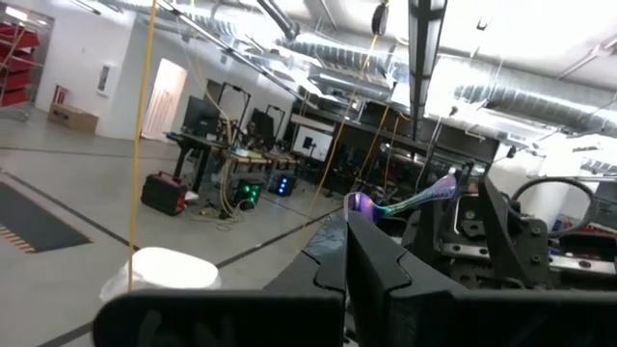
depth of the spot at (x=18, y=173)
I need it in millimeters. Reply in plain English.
The range from the camera to the spot at (x=18, y=173) is 3512 mm.
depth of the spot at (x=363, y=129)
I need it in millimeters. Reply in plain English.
The range from the camera to the spot at (x=363, y=129) is 5756 mm.
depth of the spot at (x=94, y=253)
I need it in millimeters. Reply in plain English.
The range from the camera to the spot at (x=94, y=253) is 2595 mm.
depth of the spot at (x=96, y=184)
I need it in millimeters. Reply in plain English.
The range from the camera to the spot at (x=96, y=184) is 3989 mm.
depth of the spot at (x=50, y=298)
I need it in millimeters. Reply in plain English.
The range from the camera to the spot at (x=50, y=298) is 1970 mm.
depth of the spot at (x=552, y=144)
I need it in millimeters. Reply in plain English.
The range from the camera to the spot at (x=552, y=144) is 4613 mm.
